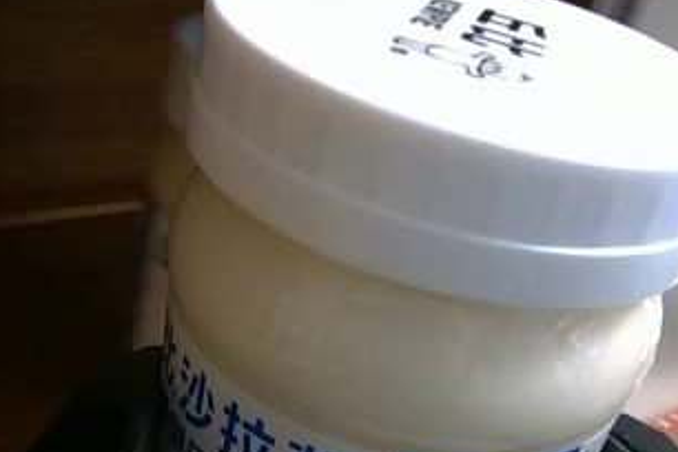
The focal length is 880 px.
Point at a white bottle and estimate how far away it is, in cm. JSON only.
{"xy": [466, 180], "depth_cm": 6.1}
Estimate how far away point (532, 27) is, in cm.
8.8
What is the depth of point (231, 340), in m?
0.076
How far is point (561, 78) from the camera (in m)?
0.075
